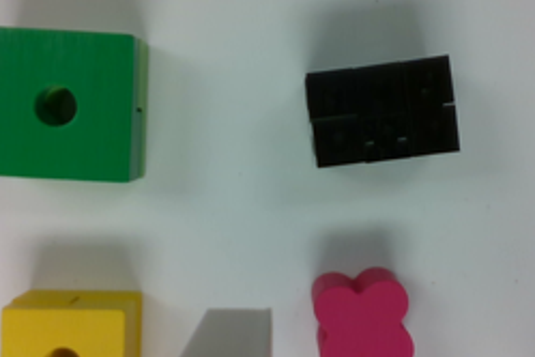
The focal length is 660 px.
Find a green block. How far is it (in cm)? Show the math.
Location: (63, 93)
Opposite edges: (60, 177), (66, 31)
Span in the image = √((66 - 60)² + (177 - 31)²) = 146 px
Physical span ≈ 5.8 cm
Distance = focal length × physical span / span in the image = 660 × 5.8 / 146 = 26.2 cm
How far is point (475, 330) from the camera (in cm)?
30.3
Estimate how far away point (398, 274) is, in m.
0.301
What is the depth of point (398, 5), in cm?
29.5
